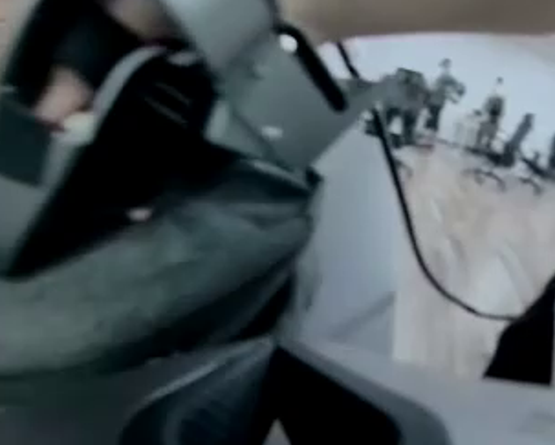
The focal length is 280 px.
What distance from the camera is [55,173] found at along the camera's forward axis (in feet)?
0.256

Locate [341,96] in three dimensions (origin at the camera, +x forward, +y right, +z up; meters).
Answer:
(0.110, 0.028, 0.054)

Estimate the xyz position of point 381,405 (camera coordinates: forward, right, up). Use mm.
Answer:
(49, 21, -37)

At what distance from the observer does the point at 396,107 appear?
2561 mm

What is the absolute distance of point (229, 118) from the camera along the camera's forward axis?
101 mm

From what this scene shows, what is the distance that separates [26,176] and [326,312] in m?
0.188

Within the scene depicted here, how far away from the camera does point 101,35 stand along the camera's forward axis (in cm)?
6.6

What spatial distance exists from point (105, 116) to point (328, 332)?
0.569ft

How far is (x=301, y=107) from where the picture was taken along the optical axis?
10.3 centimetres

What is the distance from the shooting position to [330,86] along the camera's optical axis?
0.354 ft

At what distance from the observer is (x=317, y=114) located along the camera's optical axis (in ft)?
0.350

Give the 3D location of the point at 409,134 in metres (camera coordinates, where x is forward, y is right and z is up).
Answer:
(2.640, 1.382, 0.905)

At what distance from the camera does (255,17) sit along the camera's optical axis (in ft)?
0.217

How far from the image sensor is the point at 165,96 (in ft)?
0.303
